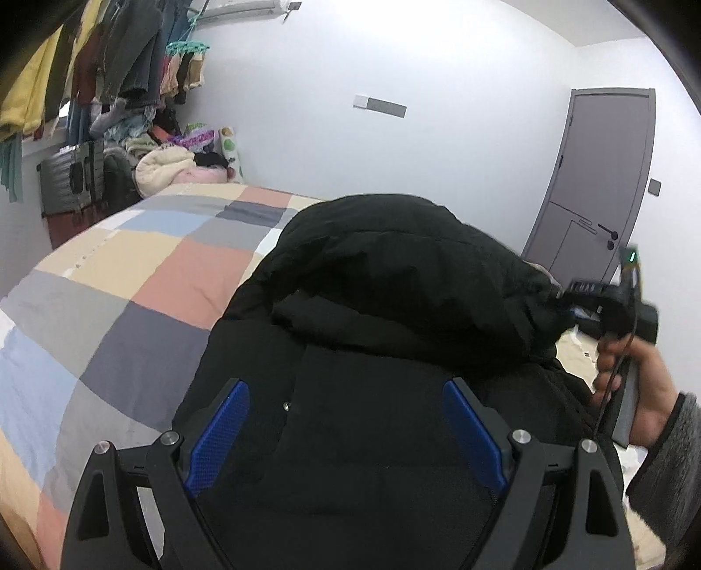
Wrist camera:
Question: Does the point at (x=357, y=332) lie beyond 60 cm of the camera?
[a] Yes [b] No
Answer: [b] No

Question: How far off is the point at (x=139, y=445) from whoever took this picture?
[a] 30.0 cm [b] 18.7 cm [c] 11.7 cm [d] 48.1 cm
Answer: [b] 18.7 cm

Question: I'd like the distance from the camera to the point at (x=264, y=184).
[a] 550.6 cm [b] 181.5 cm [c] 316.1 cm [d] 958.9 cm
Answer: [b] 181.5 cm

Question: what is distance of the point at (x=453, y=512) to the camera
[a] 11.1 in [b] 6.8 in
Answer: [b] 6.8 in

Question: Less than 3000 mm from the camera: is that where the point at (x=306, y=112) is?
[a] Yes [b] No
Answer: [a] Yes

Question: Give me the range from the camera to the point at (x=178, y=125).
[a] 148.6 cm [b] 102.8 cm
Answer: [a] 148.6 cm

